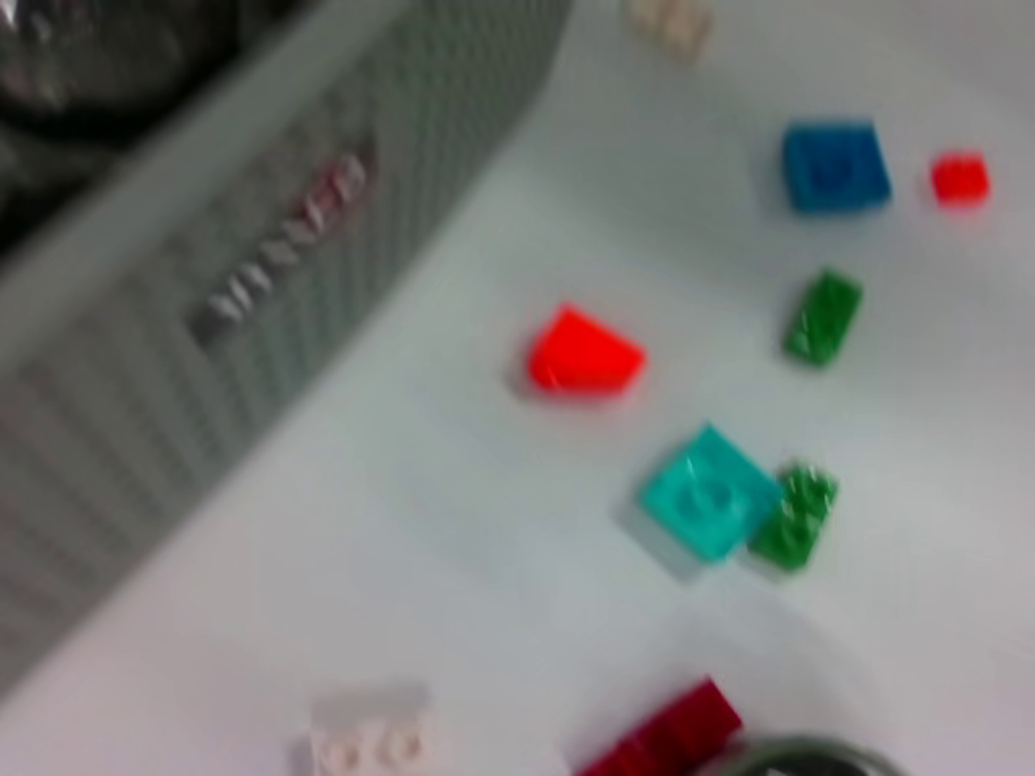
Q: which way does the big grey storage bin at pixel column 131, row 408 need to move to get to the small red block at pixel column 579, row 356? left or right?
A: Right
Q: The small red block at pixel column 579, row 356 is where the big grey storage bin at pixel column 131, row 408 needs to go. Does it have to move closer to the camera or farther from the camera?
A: Farther
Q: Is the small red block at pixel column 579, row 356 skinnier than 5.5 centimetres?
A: Yes
